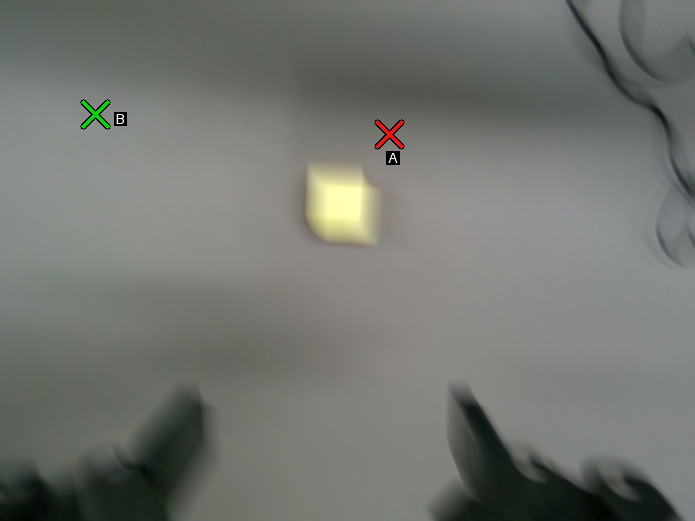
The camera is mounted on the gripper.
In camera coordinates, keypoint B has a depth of 412 mm.
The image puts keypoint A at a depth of 417 mm.
